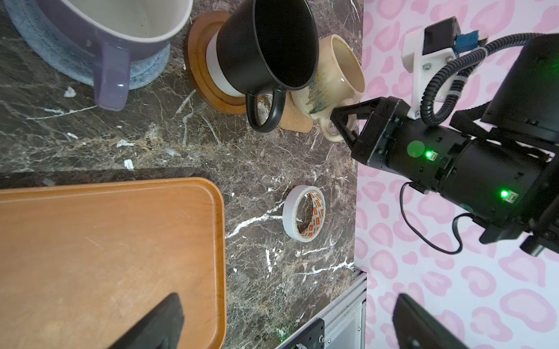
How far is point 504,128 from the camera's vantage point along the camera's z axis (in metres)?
0.159

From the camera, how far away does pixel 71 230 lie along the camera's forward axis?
0.192m

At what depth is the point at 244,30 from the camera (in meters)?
0.191

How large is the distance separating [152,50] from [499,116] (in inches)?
10.05

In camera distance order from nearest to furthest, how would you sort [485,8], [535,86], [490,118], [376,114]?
[535,86] < [490,118] < [376,114] < [485,8]

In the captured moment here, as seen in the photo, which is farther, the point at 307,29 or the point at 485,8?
the point at 485,8

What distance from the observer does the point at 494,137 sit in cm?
17.4

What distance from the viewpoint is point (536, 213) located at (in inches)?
6.21

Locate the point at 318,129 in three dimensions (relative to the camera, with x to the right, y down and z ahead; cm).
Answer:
(7.6, -8.0, 42.6)

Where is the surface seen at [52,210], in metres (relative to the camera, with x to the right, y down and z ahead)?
(-0.182, 0.028, 0.183)

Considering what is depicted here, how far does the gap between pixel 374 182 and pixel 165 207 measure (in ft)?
1.718

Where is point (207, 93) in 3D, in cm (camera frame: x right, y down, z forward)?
(-8.2, -8.7, 26.0)

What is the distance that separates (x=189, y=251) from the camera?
26.2 centimetres

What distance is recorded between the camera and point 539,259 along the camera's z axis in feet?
1.279

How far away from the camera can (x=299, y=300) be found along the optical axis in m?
0.416

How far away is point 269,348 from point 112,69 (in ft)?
1.349

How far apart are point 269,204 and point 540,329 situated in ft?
1.804

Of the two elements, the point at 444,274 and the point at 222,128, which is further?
the point at 444,274

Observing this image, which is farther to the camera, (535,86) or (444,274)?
(444,274)

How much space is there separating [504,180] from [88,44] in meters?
0.300

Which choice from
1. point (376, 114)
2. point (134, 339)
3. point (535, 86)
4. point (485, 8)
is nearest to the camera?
point (134, 339)

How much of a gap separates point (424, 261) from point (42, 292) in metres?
0.649

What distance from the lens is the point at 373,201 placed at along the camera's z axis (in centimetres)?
60.4
